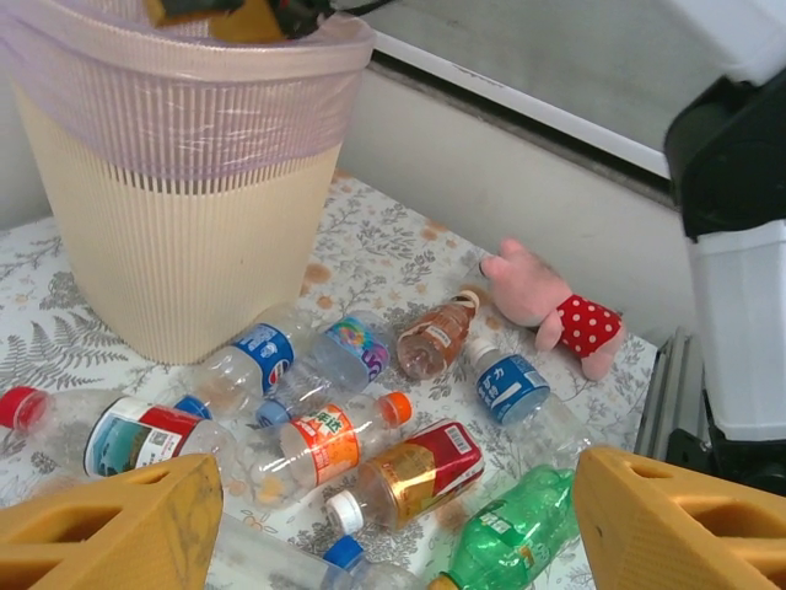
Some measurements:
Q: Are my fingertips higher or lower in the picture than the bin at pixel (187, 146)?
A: lower
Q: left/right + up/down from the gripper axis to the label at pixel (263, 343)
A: left by 4.7 inches, then down by 6.2 inches
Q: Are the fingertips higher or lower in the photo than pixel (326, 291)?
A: lower
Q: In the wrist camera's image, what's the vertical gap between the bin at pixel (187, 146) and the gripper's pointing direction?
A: up by 1.0 inches
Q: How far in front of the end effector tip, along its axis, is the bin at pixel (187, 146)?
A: 9.8 inches
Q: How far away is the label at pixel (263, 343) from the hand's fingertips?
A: 14.4 inches
